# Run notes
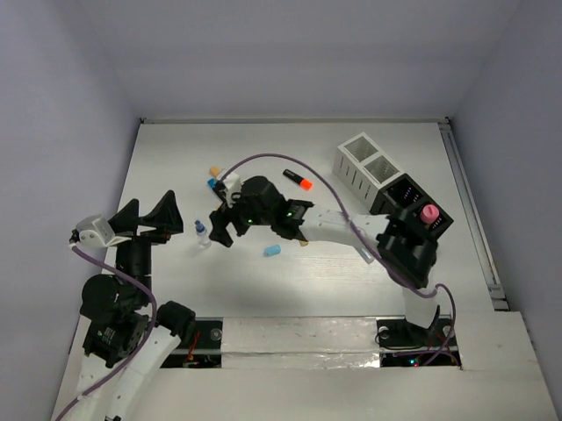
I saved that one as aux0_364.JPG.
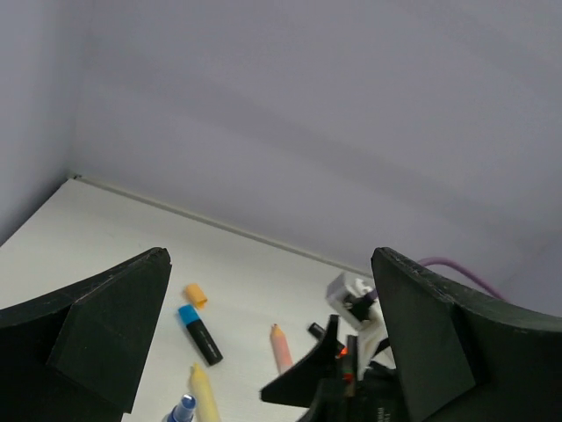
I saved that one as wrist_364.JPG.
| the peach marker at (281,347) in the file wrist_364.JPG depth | 57.8 cm |
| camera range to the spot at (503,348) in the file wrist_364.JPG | 6.2 cm |
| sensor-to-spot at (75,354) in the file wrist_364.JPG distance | 8.4 cm |
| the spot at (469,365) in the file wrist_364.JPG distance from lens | 7.4 cm |
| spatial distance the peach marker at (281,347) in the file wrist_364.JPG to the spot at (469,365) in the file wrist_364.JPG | 54.0 cm |
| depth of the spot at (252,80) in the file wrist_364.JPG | 66.4 cm |
